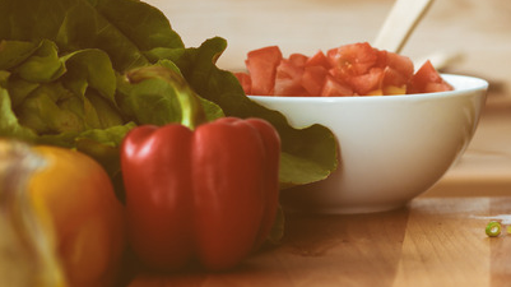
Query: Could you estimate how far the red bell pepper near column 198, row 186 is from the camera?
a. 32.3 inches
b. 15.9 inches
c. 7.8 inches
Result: a.
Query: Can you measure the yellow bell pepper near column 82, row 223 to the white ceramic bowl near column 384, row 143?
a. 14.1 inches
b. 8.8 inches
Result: b.
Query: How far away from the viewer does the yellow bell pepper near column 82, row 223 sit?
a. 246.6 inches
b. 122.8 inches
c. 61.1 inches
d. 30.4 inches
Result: d.
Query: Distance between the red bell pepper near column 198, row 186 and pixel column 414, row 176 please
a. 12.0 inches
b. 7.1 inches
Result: b.
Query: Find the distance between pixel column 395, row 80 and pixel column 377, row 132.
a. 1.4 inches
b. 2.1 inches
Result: a.
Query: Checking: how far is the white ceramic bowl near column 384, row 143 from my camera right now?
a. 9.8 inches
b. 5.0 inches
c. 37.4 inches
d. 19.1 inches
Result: c.
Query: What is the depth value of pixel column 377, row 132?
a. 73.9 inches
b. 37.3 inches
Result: b.
